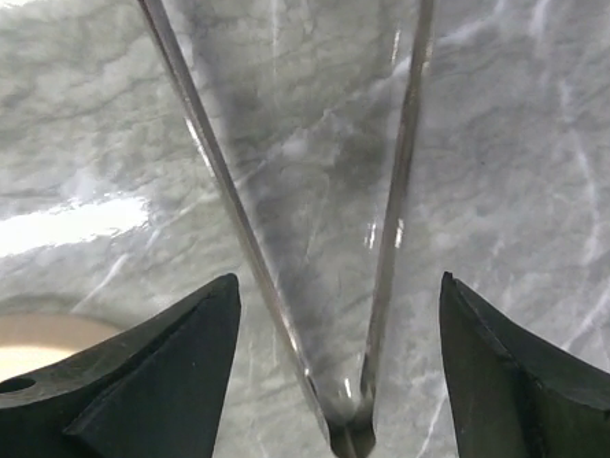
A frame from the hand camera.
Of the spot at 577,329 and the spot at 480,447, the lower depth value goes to the spot at 480,447.
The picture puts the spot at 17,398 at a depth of 7 cm.
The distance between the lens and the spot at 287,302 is 22 cm.
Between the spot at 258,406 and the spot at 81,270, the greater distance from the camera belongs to the spot at 258,406.
